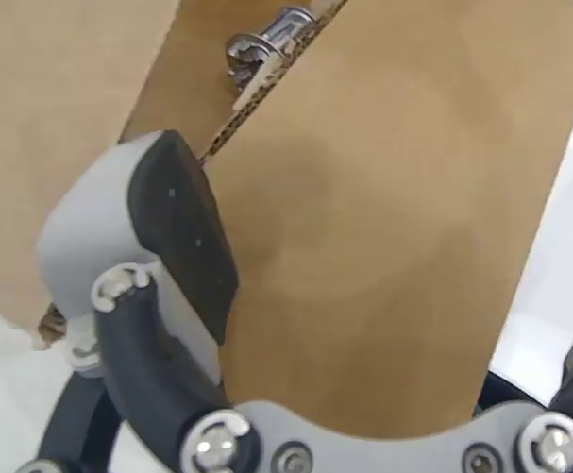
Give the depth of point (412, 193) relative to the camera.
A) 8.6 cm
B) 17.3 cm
B
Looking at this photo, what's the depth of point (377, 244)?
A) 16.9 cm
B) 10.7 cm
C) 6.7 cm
A
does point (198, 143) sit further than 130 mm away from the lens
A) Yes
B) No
A
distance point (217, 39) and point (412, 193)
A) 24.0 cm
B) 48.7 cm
A
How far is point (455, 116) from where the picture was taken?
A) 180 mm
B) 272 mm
A
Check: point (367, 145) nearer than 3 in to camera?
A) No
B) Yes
A
